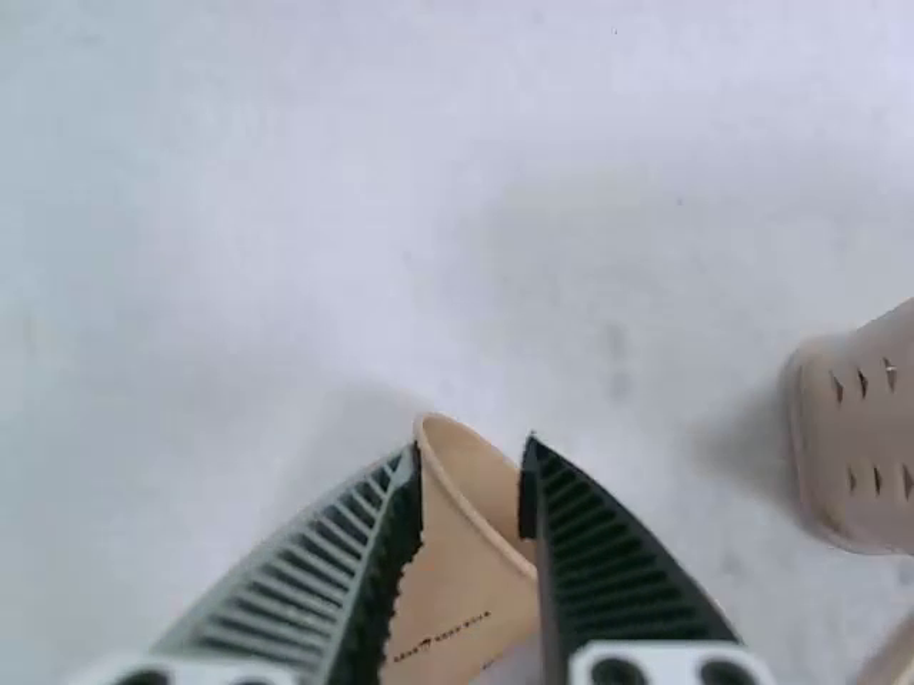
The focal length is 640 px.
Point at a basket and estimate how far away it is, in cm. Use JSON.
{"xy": [857, 428], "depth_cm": 18.6}
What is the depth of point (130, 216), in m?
0.27
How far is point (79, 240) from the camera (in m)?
0.27
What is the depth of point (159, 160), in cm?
27.2
